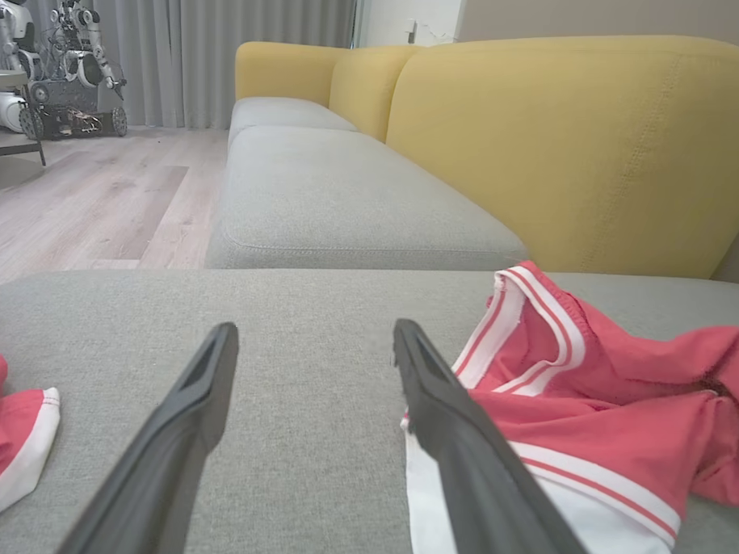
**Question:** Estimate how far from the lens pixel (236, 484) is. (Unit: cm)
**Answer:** I'd say 20.1 cm.

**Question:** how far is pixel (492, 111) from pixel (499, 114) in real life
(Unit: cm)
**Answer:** 3.7 cm

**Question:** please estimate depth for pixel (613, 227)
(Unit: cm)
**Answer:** Roughly 68.1 cm.

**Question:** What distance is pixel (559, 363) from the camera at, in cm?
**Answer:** Maybe 28.5 cm.

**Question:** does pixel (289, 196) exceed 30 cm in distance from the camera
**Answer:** yes

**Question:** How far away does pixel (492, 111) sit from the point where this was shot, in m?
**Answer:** It's roughly 0.947 m from the lens.

